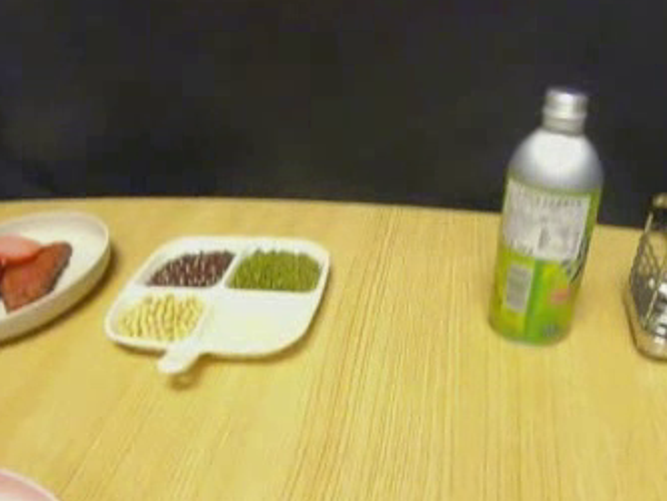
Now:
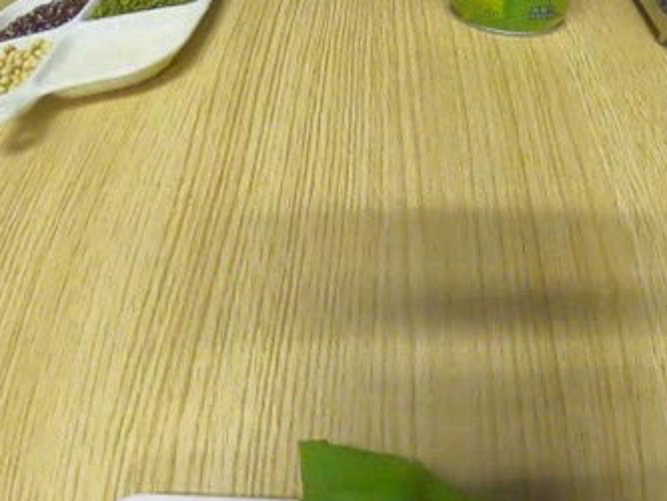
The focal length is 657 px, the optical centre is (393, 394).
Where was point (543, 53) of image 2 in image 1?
[548, 362]
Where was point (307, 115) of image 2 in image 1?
[386, 403]
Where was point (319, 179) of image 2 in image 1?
[390, 451]
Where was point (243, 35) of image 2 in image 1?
[341, 325]
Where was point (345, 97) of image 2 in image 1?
[412, 392]
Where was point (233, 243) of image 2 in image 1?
[332, 488]
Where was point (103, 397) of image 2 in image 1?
out of view
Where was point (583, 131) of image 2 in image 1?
[566, 427]
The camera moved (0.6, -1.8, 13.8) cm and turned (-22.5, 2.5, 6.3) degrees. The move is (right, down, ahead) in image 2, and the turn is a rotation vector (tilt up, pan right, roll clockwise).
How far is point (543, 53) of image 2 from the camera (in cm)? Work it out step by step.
Same point in image 1: (548, 362)
Lens distortion: too large to triangulate
Depth by eye: about 27.2 cm
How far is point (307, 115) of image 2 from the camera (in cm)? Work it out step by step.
Same point in image 1: (386, 403)
Lens distortion: too large to triangulate
Depth by eye: about 25.3 cm
